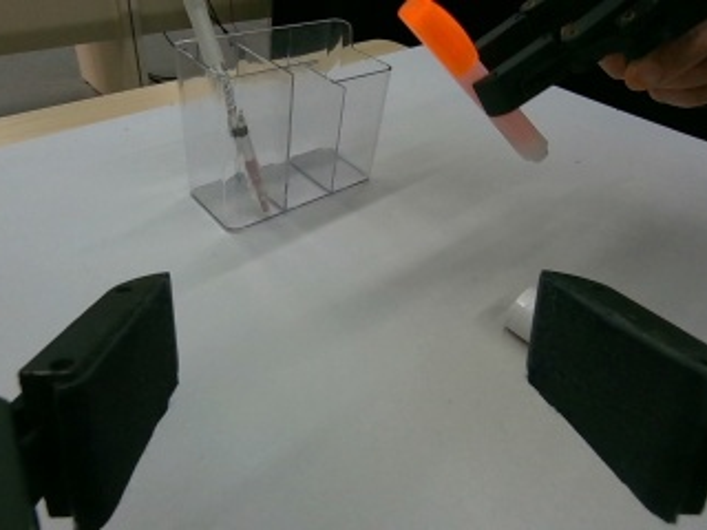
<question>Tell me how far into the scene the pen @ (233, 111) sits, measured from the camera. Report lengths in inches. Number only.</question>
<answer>10.0</answer>
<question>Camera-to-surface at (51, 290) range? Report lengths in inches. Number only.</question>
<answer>9.8</answer>
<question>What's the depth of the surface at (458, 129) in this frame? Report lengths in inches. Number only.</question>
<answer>18.6</answer>
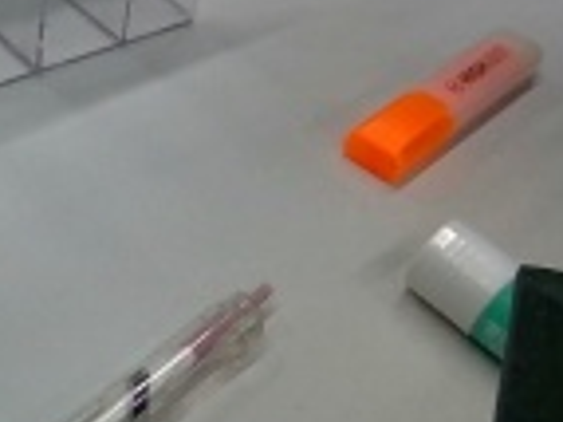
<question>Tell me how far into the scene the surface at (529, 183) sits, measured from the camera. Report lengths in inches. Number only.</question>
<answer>13.8</answer>
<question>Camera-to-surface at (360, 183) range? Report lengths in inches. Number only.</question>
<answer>12.8</answer>
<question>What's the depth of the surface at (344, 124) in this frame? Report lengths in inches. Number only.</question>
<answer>13.8</answer>
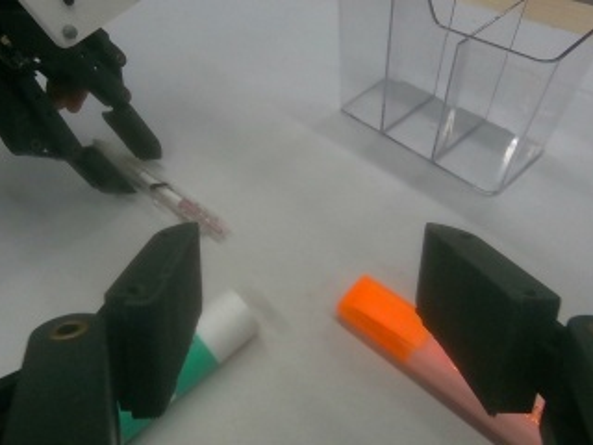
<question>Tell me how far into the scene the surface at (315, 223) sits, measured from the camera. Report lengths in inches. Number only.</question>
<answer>9.5</answer>
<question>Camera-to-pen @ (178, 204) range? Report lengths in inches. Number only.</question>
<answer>10.0</answer>
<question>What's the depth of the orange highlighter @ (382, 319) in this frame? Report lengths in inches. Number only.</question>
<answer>7.3</answer>
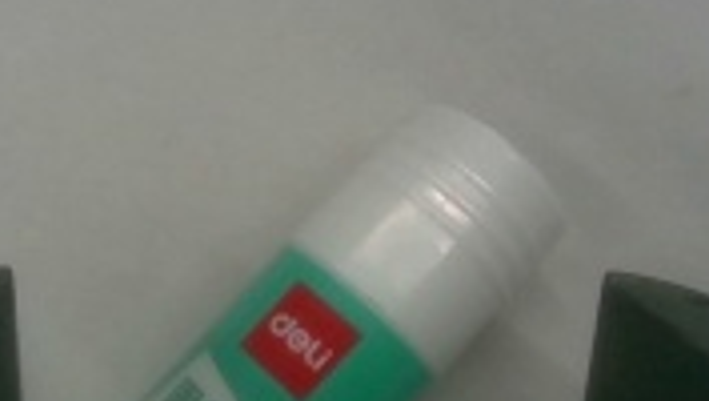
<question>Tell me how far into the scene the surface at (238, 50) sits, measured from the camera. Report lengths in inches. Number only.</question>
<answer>5.4</answer>
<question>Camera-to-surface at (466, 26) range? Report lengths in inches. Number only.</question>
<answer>5.5</answer>
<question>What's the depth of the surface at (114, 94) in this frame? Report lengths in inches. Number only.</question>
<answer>5.3</answer>
